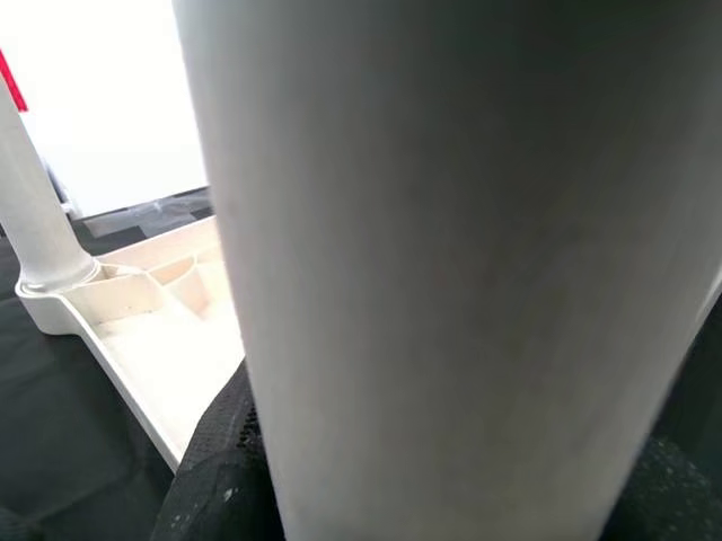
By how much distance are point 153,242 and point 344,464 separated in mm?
384

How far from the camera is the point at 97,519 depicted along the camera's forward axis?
22.9cm

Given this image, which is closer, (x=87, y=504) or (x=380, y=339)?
(x=380, y=339)

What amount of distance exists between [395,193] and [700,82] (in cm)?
2.6

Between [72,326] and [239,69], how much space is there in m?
0.382

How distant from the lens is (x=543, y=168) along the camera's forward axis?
3.9cm

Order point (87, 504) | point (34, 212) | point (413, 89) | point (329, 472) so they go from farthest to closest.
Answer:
point (34, 212) → point (87, 504) → point (329, 472) → point (413, 89)

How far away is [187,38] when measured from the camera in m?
0.043

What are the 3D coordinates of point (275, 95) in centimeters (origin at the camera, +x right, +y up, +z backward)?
(-0.7, 1.5, -4.1)

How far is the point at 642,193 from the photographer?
1.58 inches

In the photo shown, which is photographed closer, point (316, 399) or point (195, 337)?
point (316, 399)

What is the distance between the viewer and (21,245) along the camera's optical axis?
1.091ft

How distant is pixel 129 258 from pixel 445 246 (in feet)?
1.298

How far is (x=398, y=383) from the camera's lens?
0.050 m

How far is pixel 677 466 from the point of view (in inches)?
2.45

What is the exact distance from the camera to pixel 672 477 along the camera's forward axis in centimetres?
6.1

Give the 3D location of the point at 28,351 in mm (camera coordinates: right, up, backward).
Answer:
(-256, -67, -354)

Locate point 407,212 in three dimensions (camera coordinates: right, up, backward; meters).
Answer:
(0.004, 0.005, -0.042)

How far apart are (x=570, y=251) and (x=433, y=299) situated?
0.013m

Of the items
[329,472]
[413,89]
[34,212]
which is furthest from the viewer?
[34,212]

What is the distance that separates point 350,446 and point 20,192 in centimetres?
36.0

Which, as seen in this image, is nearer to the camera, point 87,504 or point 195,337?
point 87,504

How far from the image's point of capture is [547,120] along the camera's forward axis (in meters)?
0.038
